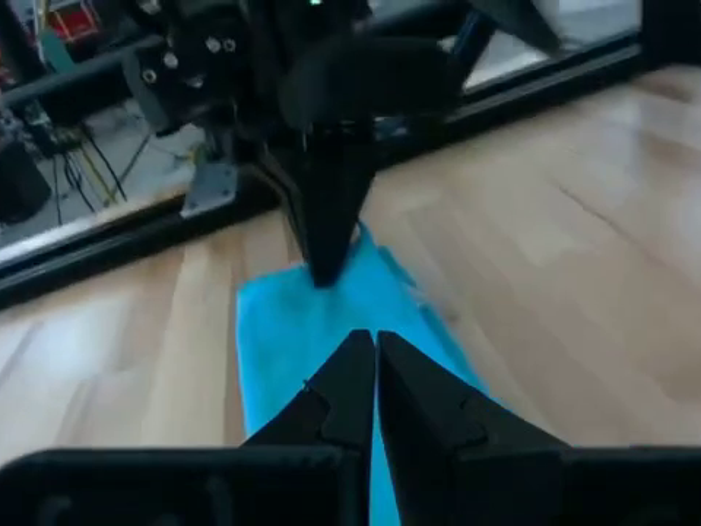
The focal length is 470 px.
Q: Along the viewing direction, how far away is the spot at pixel (186, 37)?
A) 128 mm
B) 304 mm
C) 197 mm
D) 83 mm
A: C) 197 mm
Q: Which one's further back, the spot at pixel (35, 180) or the spot at pixel (390, 203)?
A) the spot at pixel (35, 180)
B) the spot at pixel (390, 203)
A: A) the spot at pixel (35, 180)
Q: If you measured from the camera, would the spot at pixel (637, 114) or the spot at pixel (43, 79) be closer?
A) the spot at pixel (637, 114)
B) the spot at pixel (43, 79)
A: A) the spot at pixel (637, 114)
Q: Estimate depth: the spot at pixel (497, 177).
A) 173 mm
B) 340 mm
A: B) 340 mm
Q: Measure the spot at pixel (637, 114) to the spot at pixel (43, 79), straight line.
A) 344 mm
B) 731 mm
A: B) 731 mm
Q: is the camera less than 600 mm away from the spot at pixel (668, 126)
A) No
B) Yes
A: B) Yes
Q: Can you measure the spot at pixel (668, 126) to the spot at pixel (390, 203)?
A) 402 mm
B) 835 mm
C) 193 mm
A: C) 193 mm
